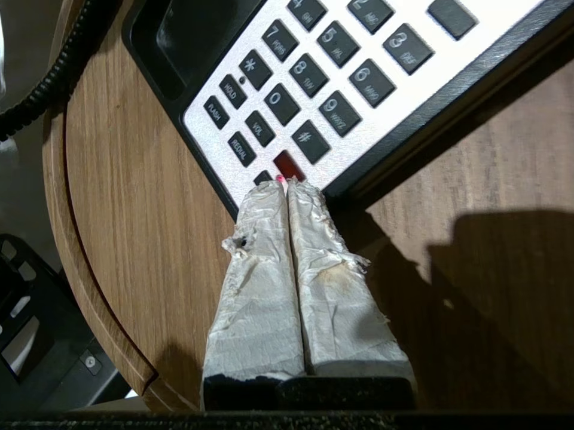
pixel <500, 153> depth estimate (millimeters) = 157
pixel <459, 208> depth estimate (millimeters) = 163
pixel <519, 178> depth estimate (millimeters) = 155
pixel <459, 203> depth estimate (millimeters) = 163
